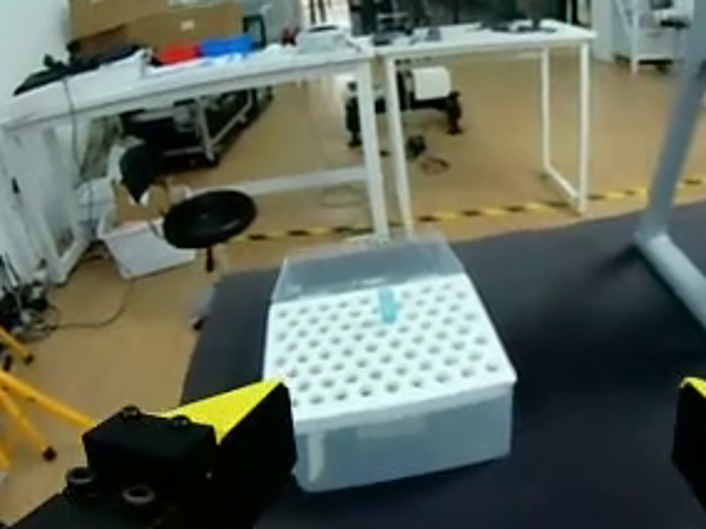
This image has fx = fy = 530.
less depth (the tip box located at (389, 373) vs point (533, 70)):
tip box located at (389, 373)
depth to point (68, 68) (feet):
6
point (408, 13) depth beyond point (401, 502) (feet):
9
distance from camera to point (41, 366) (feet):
5
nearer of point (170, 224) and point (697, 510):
point (697, 510)
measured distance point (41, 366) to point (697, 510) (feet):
6
